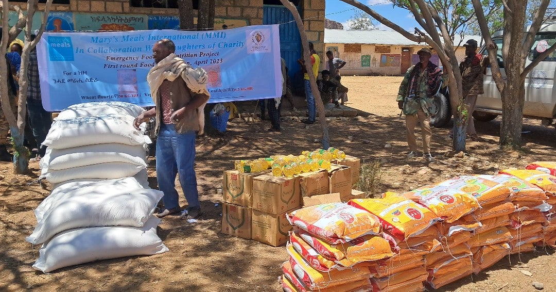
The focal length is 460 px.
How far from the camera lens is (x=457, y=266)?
136 inches

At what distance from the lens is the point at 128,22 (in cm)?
1048

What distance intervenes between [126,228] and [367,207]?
194 centimetres

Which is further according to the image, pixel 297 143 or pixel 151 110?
pixel 297 143

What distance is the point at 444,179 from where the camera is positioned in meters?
6.23

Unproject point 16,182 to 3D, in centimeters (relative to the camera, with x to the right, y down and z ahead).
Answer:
(-322, 45, 567)

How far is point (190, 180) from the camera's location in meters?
4.61

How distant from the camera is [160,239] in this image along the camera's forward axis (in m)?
4.03

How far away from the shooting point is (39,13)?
32.9ft

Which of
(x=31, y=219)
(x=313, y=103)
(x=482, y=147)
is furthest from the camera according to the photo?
(x=313, y=103)

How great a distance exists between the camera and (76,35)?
273 inches

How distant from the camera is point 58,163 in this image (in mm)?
4488

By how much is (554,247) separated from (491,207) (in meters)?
1.12

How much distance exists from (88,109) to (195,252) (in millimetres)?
2190

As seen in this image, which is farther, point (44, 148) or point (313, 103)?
point (313, 103)

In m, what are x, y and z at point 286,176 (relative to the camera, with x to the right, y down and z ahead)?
(0.07, 0.27, 4.06)

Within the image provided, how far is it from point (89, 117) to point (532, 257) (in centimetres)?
445

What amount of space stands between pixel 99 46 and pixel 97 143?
2.95 m

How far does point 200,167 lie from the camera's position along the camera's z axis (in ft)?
22.0

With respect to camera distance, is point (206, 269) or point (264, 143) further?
point (264, 143)

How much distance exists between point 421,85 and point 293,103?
4.82 m

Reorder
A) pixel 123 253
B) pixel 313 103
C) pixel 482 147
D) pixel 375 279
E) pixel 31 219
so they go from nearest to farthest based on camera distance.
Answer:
pixel 375 279 < pixel 123 253 < pixel 31 219 < pixel 482 147 < pixel 313 103

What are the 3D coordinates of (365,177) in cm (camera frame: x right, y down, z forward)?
(101, 36, 531)
